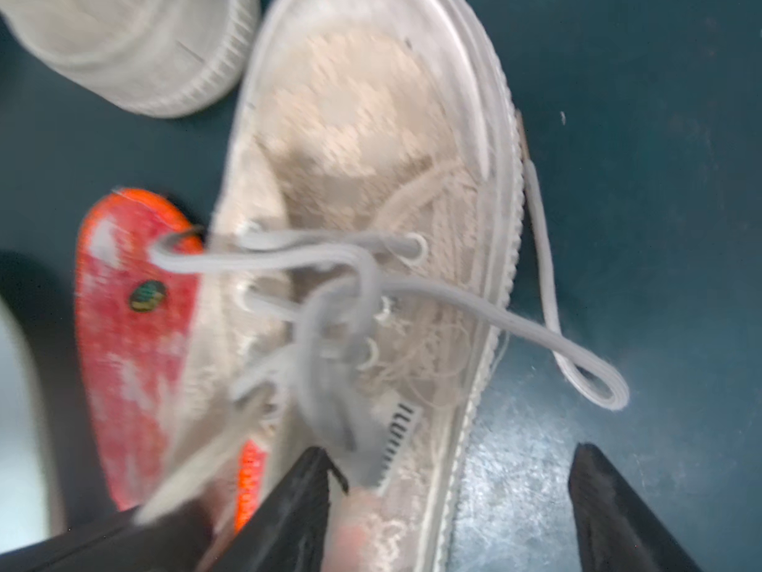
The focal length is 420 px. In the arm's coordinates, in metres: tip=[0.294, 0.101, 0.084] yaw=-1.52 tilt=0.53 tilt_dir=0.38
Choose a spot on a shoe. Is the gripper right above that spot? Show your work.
Shoe: at (358, 264)
Spot straight below the gripper: (450, 443)
Gap right in the picture ≈ -0.025 m
Gap up in the picture ≈ 0.044 m
Picture right, in the arm's axes = (cos(yaw), sin(yaw)) = (cos(-1.52), sin(-1.52)) = (0.051, -0.999)
Picture up, in the arm's axes = (-sin(yaw), cos(yaw)) = (0.999, 0.051)
Move = gap right · picture right + gap up · picture up = -0.025 · (0.051, -0.999) + 0.044 · (0.999, 0.051) = (0.043, 0.027) m
New position = tip + move = (0.294, 0.101) + (0.043, 0.027) = (0.337, 0.128) m
Distance to move = √(0.043² + 0.027²) = 0.051 m
Lined up (within 0.02 m)? 0.051 ≥ 0.02, so no
